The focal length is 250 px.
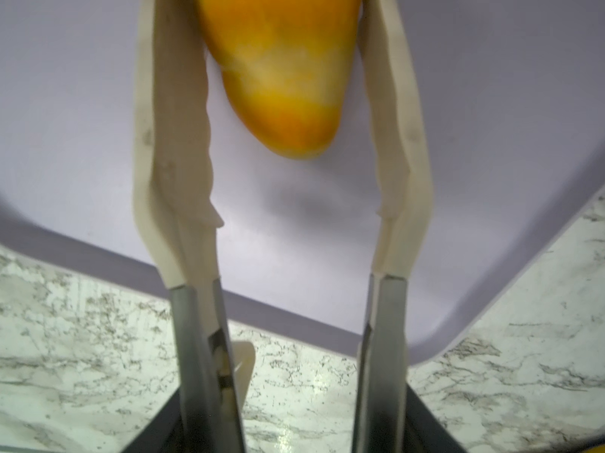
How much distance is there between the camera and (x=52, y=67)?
93mm

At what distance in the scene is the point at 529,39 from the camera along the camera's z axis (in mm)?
101

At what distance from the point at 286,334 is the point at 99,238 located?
0.111 m

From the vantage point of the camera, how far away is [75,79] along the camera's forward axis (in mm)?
95

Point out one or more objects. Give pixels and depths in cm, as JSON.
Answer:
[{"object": "bread", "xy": [282, 78], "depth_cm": 7.9}, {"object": "tray", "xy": [62, 117], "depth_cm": 10.1}]

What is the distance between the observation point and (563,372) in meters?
0.213

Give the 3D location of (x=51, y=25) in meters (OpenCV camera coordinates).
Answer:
(-0.091, -0.068, 0.087)

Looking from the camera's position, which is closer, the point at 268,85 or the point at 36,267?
the point at 268,85

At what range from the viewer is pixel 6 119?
0.327 feet

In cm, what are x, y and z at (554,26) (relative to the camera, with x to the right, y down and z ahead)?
(10.0, -7.4, 10.0)

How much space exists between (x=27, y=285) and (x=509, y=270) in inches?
10.79

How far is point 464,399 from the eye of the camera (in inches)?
8.71

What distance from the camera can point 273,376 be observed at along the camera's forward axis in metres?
0.191

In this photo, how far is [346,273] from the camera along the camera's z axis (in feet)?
0.486

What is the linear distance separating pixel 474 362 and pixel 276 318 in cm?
16.1

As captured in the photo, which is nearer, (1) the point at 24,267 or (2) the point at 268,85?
(2) the point at 268,85

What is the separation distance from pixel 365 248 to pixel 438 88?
78 millimetres

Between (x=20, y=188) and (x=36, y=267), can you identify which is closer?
(x=20, y=188)
